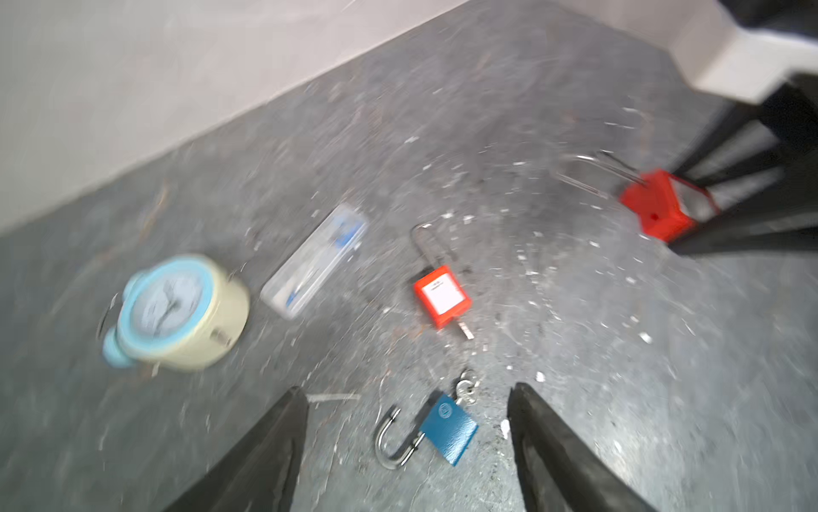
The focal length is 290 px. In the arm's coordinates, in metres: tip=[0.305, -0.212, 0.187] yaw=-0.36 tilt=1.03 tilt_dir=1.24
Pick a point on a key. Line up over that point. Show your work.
Key: pixel (467, 389)
Where the gripper would land: (414, 424)
Offset right in the image ~ 0.047 m
Offset up in the image ~ 0.024 m
Image right, in the arm's axes = (cos(yaw), sin(yaw)) = (cos(-0.36), sin(-0.36)) = (0.936, -0.352)
Image up, in the arm's axes = (-sin(yaw), cos(yaw)) = (0.352, 0.936)
Move = offset right * image right + offset up * image up = 0.047 * (0.936, -0.352) + 0.024 * (0.352, 0.936) = (0.052, 0.006) m
New position = tip + move = (0.305, -0.212) + (0.052, 0.006) = (0.357, -0.206) m
Distance to move = sqrt(0.052**2 + 0.006**2) = 0.052 m
Already lined up (within 0.02 m)? 0.052 >= 0.02, so no
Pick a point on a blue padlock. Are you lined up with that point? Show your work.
Blue padlock: pixel (446, 428)
Where the gripper would land: (414, 424)
Offset right in the image ~ 0.026 m
Offset up in the image ~ -0.003 m
Image right, in the arm's axes = (cos(yaw), sin(yaw)) = (cos(-0.36), sin(-0.36)) = (0.936, -0.352)
Image up, in the arm's axes = (-sin(yaw), cos(yaw)) = (0.352, 0.936)
Move = offset right * image right + offset up * image up = 0.026 * (0.936, -0.352) + (-0.003) * (0.352, 0.936) = (0.023, -0.012) m
New position = tip + move = (0.305, -0.212) + (0.023, -0.012) = (0.328, -0.224) m
Distance to move = sqrt(0.023**2 + (-0.012)**2) = 0.026 m
Lined up (within 0.02 m)? 0.026 >= 0.02, so no
